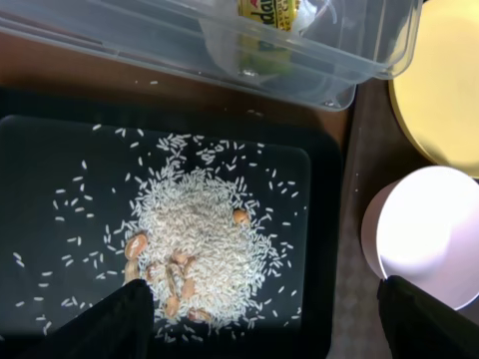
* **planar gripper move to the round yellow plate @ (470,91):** 21.7 cm right; 0.8 cm up
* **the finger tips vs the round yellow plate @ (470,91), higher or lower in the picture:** lower
